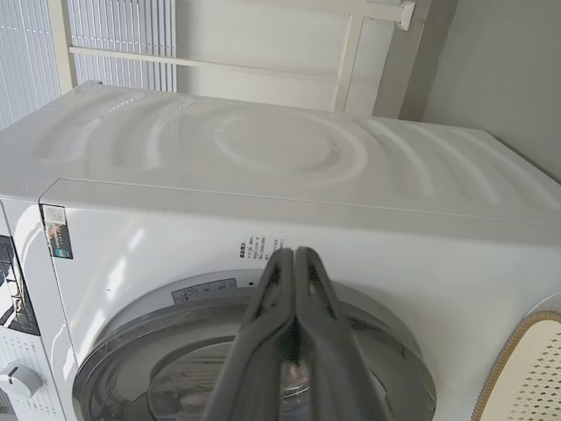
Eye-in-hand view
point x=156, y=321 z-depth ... 16.5 inches
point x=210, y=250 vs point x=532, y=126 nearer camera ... Point x=210, y=250
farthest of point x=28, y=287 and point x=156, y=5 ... Point x=156, y=5
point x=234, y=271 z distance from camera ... 17.5 inches
